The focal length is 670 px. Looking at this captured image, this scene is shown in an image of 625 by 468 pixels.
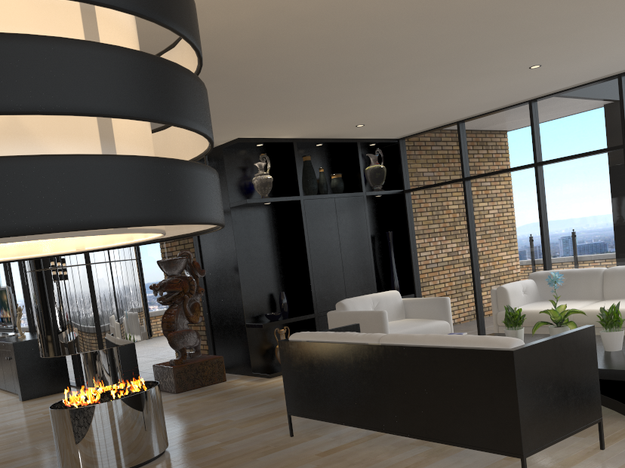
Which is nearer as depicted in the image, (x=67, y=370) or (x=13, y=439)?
(x=13, y=439)

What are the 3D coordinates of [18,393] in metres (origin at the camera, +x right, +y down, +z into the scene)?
(-3.66, 1.97, 7.99)

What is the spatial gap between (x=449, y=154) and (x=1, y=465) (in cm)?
621

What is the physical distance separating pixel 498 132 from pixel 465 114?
438 mm

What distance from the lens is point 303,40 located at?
4500mm

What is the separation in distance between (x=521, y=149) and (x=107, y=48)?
7.75 meters

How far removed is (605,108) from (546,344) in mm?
4344

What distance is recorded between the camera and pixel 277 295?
8.11 m

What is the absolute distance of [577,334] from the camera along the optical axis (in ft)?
12.4

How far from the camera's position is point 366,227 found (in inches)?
342

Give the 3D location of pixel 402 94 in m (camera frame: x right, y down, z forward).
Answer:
(0.84, -1.30, 6.53)

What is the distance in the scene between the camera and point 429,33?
4748 mm

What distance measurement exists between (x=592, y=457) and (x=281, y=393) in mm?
3406

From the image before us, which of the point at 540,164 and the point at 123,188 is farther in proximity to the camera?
the point at 540,164

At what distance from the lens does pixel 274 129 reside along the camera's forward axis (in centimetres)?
737

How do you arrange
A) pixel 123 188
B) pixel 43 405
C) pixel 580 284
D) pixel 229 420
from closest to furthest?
pixel 123 188 < pixel 229 420 < pixel 580 284 < pixel 43 405

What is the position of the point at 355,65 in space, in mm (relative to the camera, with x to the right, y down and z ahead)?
(324, -1267, 5274)

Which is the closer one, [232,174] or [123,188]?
[123,188]

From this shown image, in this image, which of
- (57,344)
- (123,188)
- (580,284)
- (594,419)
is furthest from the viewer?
(580,284)

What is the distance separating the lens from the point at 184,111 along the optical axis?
691 millimetres

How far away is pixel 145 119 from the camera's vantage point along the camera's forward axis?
0.63 meters

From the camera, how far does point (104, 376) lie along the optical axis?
4.63 m

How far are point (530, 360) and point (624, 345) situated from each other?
217cm
